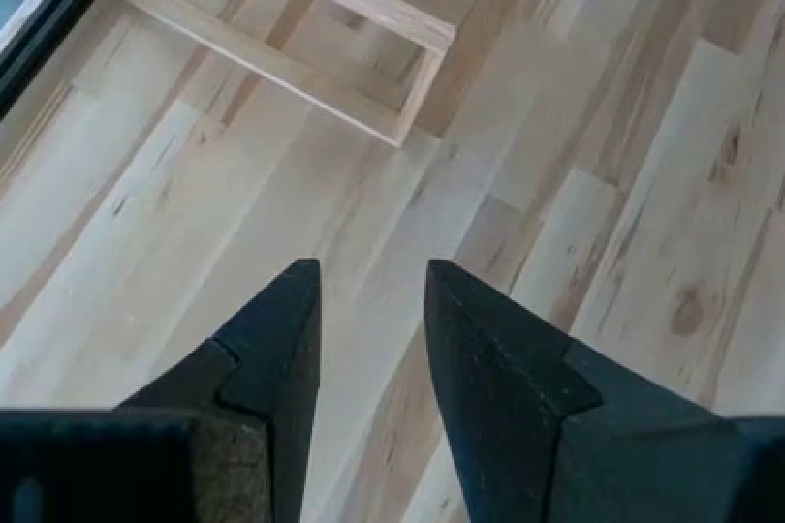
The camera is 41.5 centimetres above the table.
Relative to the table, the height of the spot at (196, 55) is 0.0 centimetres.
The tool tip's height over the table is 30.5 centimetres.
